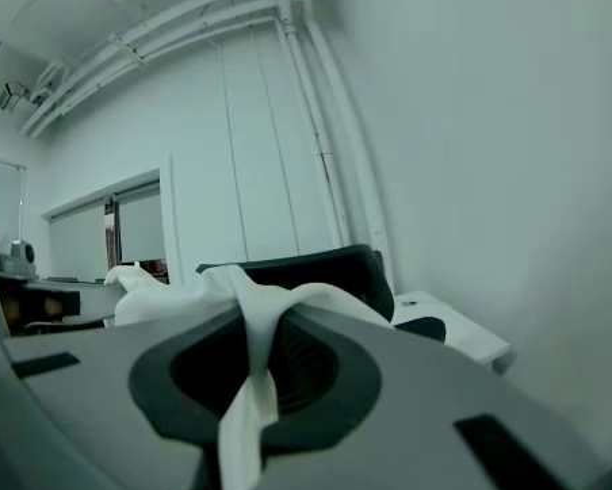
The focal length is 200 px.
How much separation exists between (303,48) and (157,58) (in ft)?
4.425

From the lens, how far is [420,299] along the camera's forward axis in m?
0.925

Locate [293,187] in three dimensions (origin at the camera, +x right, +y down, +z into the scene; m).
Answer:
(-0.068, -0.325, 1.128)

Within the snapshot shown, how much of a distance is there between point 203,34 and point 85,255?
91.86 inches

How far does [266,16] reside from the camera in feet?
3.030

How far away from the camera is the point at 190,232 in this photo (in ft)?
3.835

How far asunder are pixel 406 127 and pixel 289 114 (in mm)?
685

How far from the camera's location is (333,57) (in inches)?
40.34

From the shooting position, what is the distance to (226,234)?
1.165m

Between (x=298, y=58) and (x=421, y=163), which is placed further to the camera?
(x=298, y=58)

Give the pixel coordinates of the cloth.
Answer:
(248, 399)

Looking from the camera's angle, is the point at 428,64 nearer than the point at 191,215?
Yes

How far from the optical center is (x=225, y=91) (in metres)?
1.080

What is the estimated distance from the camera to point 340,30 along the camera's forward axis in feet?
3.319

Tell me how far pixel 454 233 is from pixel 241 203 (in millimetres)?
1078

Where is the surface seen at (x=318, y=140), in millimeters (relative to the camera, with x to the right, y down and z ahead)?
(86, -570, 1035)

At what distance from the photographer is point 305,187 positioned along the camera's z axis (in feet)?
3.688

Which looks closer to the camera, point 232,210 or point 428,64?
point 428,64
